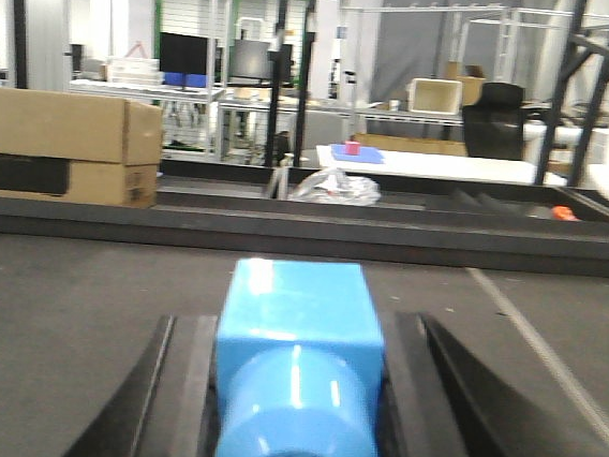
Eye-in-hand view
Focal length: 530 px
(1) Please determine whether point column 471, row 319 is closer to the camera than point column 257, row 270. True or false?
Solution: False.
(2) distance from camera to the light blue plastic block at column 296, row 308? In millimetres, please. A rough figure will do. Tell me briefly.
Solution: The depth is 101 millimeters.
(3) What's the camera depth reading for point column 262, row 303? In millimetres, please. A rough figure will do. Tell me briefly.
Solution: It's roughly 101 millimeters from the lens.
